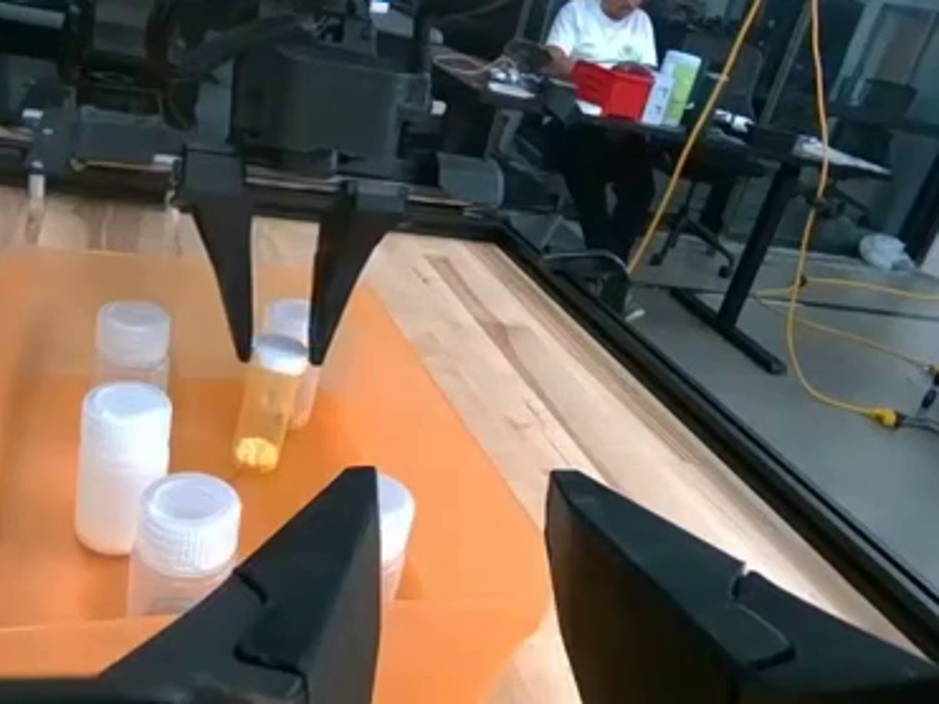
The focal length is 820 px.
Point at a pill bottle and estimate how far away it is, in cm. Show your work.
Position in the image: (132, 322)
Edge pixels: (97, 345), (168, 345)
Apparent size = 168 - 97 = 71 px
True size ~ 3.0 cm
Depth = focal length * true size / apparent size = 820 * 3.0 / 71 = 34.6 cm
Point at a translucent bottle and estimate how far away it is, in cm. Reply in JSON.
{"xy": [277, 365], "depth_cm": 36.5}
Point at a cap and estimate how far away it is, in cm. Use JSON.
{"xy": [396, 495], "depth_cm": 28.5}
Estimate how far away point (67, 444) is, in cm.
37.5
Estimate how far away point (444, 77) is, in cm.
253.3
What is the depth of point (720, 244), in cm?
361.4
